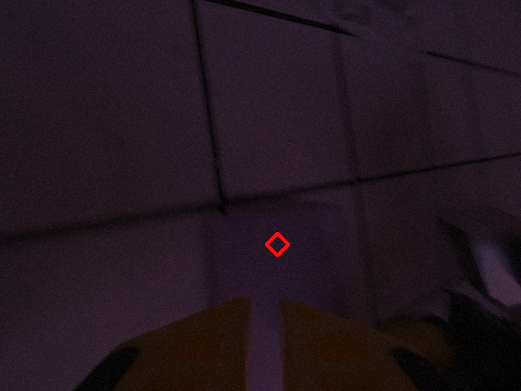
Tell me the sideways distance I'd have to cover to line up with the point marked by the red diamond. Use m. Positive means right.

0.008

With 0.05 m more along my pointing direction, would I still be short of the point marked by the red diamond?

yes

